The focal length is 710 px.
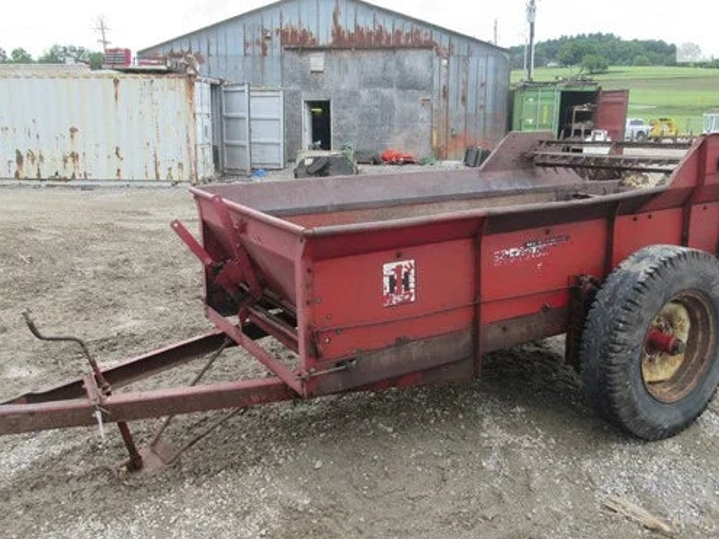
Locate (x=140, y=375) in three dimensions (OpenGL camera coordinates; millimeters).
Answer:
(-1135, -549, -3658)

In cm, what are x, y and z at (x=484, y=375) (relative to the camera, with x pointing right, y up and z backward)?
(80, -68, -450)

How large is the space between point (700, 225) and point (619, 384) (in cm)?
141

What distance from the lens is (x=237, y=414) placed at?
398 cm

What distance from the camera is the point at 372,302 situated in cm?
308

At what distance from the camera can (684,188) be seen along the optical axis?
13.1 ft

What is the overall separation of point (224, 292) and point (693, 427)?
9.03 ft

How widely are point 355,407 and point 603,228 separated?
1698 millimetres

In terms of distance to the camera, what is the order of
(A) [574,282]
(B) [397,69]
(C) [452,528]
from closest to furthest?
(C) [452,528]
(A) [574,282]
(B) [397,69]

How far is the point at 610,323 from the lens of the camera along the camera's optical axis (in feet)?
11.3

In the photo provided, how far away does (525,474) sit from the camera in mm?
3425

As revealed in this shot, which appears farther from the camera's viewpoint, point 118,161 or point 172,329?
point 118,161

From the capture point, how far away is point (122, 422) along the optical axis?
310 cm

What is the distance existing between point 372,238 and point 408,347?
579mm

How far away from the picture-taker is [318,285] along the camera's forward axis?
9.56ft

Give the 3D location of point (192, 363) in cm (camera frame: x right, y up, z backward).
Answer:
(-113, -64, -479)

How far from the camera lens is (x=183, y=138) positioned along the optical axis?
15170mm

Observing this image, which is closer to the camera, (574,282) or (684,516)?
(684,516)

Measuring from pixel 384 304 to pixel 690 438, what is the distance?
1.98 m

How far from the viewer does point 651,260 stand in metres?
3.56

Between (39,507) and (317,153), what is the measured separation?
13.4m

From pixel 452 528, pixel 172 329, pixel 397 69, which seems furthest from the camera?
pixel 397 69

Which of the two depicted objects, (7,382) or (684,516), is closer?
(684,516)
